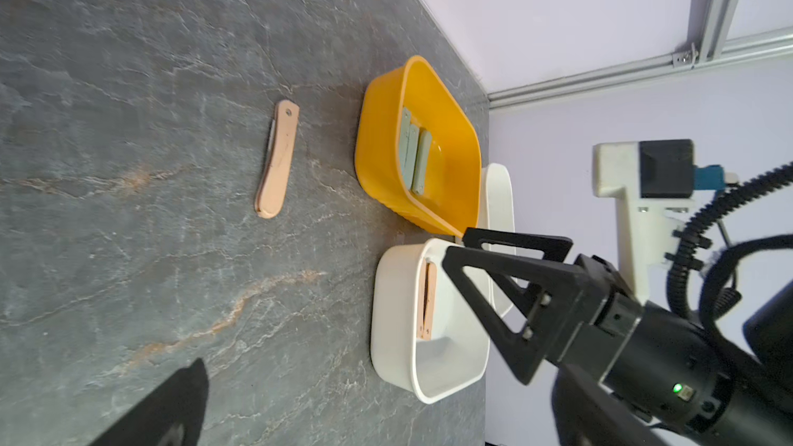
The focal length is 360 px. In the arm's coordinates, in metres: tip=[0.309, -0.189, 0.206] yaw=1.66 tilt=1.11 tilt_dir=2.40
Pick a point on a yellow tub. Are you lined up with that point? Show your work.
Yellow tub: pixel (397, 88)
Where the gripper would land if lowered vertically: (91, 321)
Offset right in the picture ≈ 0.220 m
Offset up in the picture ≈ 0.194 m
Picture right, in the arm's axes = (cos(yaw), sin(yaw)) = (cos(1.66), sin(1.66)) = (-0.089, 0.996)
Picture up, in the arm's axes = (-sin(yaw), cos(yaw)) = (-0.996, -0.089)
Move = offset right × picture right + offset up × picture up = 0.220 × (-0.089, 0.996) + 0.194 × (-0.996, -0.089) = (-0.213, 0.202) m
New position = tip + move = (0.309, -0.189) + (-0.213, 0.202) = (0.096, 0.013) m
Distance to move = √((-0.213)² + 0.202²) = 0.294 m
Lined up (within 0.02 m)? 0.294 ≥ 0.02, so no
